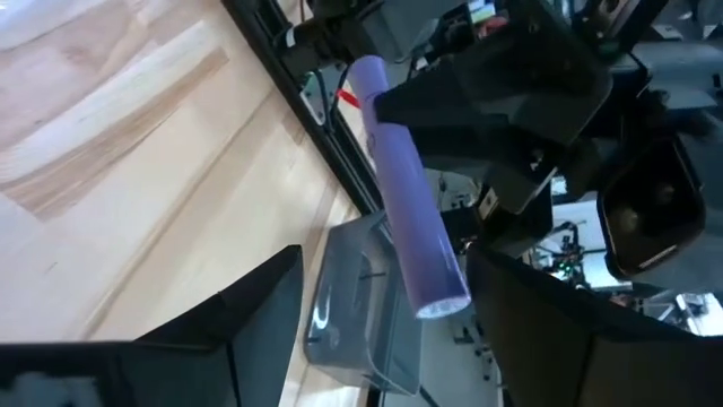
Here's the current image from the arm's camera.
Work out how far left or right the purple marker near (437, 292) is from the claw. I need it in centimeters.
1.2 cm right or so.
